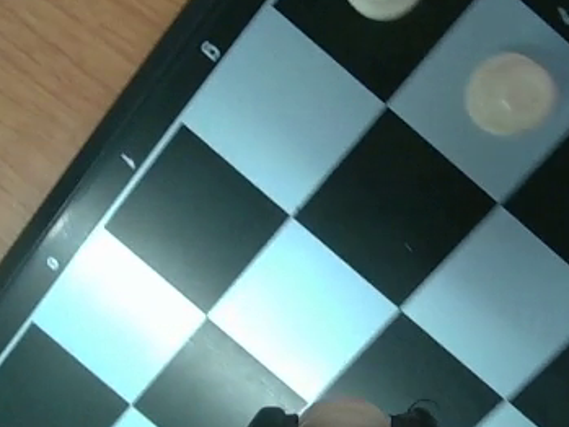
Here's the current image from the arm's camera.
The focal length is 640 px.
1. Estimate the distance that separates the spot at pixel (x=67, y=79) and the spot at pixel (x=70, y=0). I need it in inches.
0.7 inches
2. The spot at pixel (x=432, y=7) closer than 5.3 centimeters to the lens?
No
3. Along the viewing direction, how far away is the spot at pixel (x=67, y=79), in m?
0.165 meters
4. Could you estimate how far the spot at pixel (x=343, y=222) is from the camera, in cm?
13.9 centimeters
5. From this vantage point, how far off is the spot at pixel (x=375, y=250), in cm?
13.9 centimeters
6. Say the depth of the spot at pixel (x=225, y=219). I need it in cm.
14.5 centimeters
